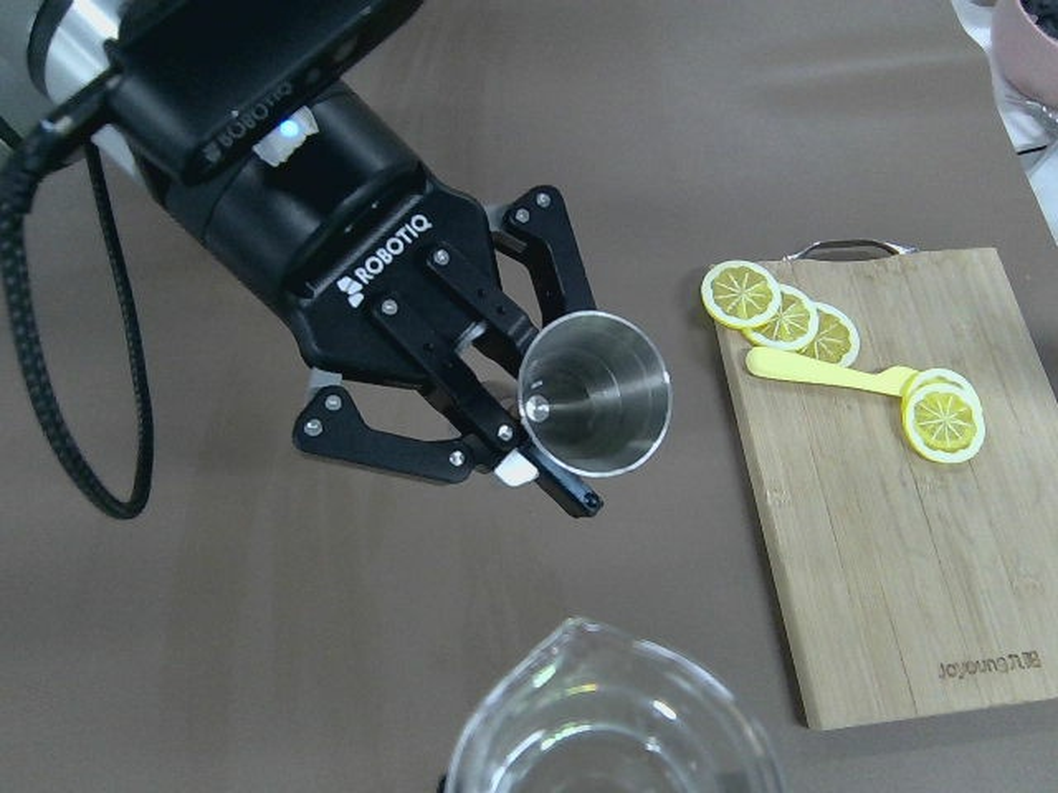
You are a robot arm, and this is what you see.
Prompt: Planning a pinch grasp on the grey metal jigger: how wide is it? Give it in mm. Roughly is fine. Number only.
Response: 49

Prompt: What is the depth value of the grey metal jigger? Give it in mm. Roughly is fine. Number only.
Response: 256

